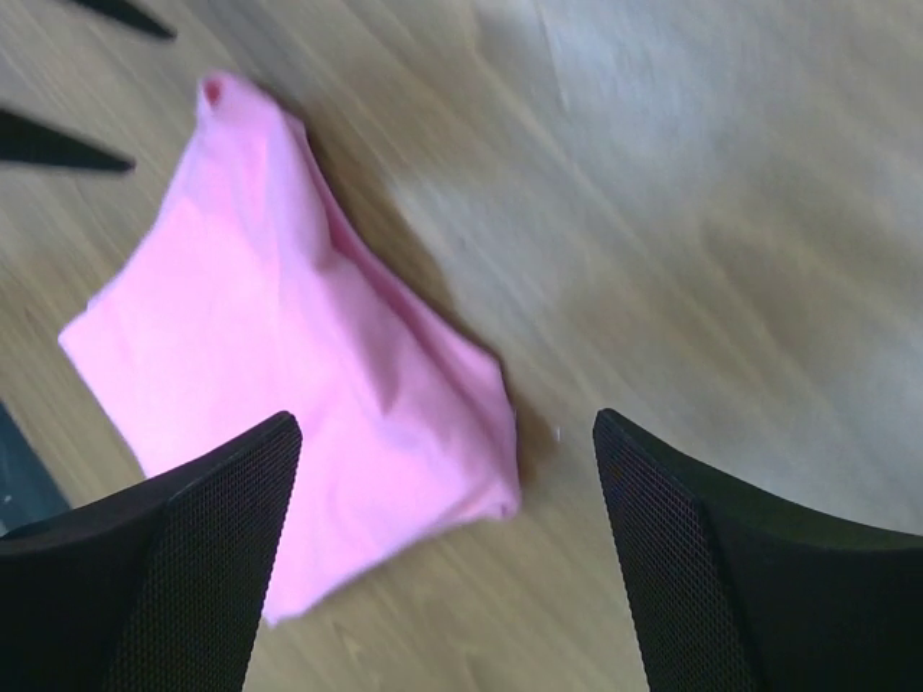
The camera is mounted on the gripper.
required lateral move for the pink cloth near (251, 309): left
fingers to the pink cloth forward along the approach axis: 97 mm
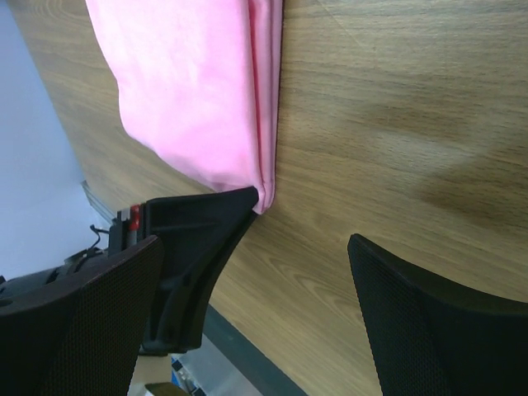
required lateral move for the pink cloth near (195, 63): left
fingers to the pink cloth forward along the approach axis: 114 mm
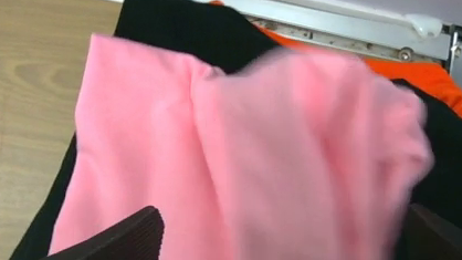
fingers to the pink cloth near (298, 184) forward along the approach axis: 63 mm
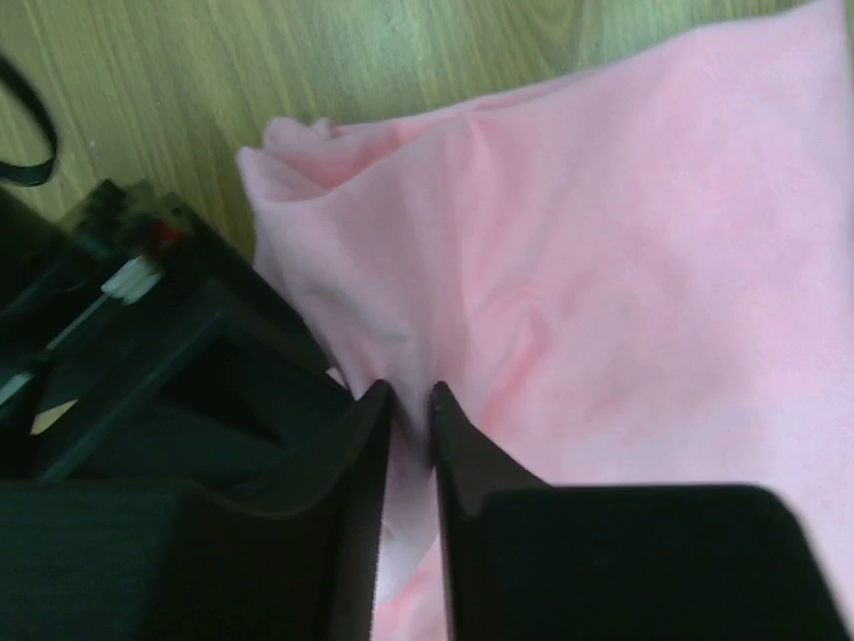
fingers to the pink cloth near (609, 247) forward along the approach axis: 58 mm
